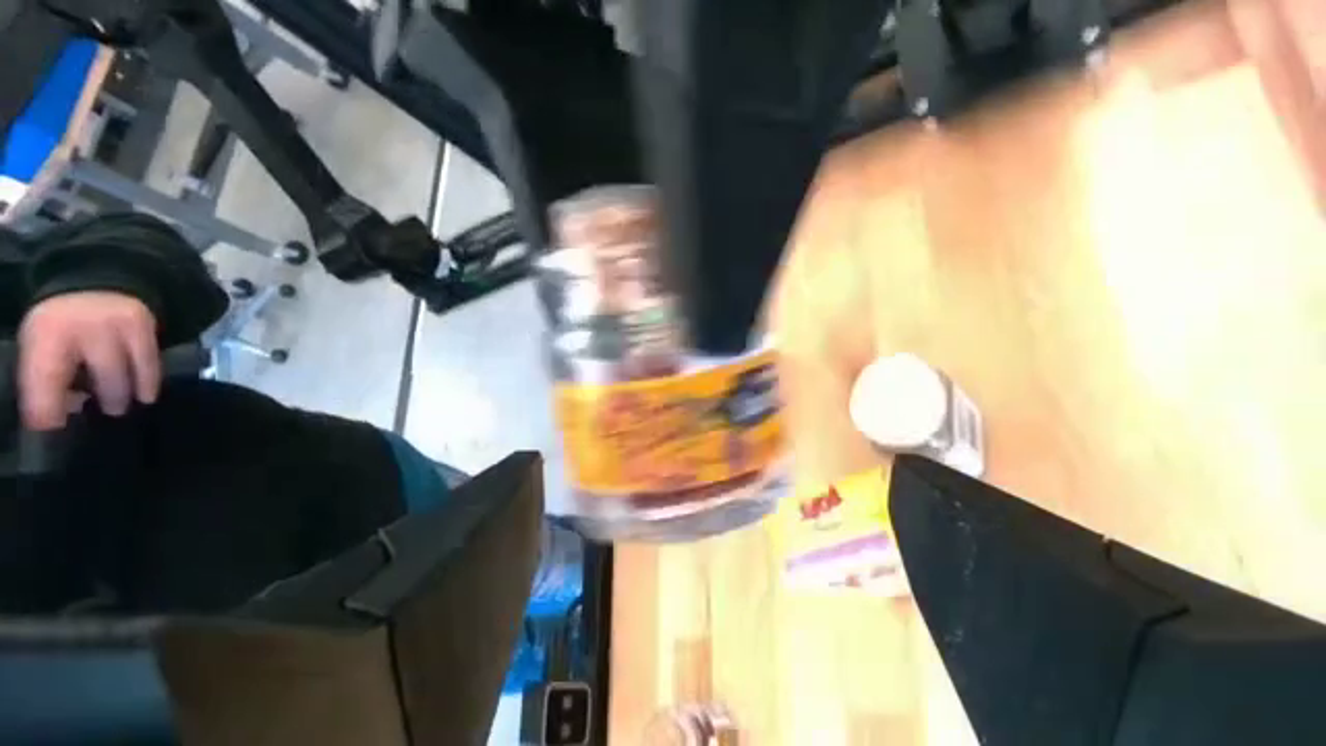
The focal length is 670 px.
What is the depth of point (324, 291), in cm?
317.8
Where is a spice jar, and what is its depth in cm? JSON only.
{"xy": [670, 417], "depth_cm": 10.7}
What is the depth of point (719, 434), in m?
0.11
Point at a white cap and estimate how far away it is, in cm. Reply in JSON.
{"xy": [900, 392], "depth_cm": 33.8}
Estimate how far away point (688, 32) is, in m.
0.09
